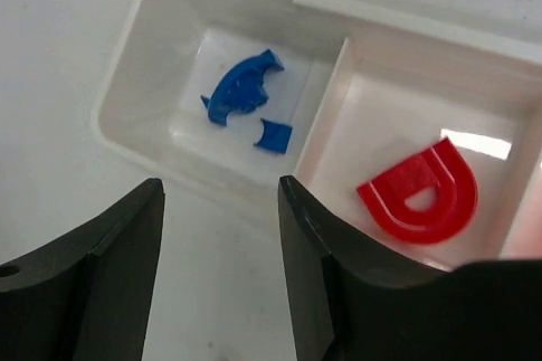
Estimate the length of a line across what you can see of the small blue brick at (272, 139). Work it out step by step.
Real size ≈ 1.6 cm
Endpoints: (269, 151), (277, 122)
Size in the image = √((277 - 269)² + (151 - 122)²) = 30 px
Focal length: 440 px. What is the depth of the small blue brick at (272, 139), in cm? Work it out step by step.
Distance from the camera = focal length · real size / size in the image = 440 · 1.6 / 30 = 23.5 cm
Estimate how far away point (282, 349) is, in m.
0.233
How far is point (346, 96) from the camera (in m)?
0.232
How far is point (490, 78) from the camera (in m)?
0.181
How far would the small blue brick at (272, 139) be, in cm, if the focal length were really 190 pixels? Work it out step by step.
Distance from the camera = focal length · real size / size in the image = 190 · 1.6 / 30 = 10.1 cm
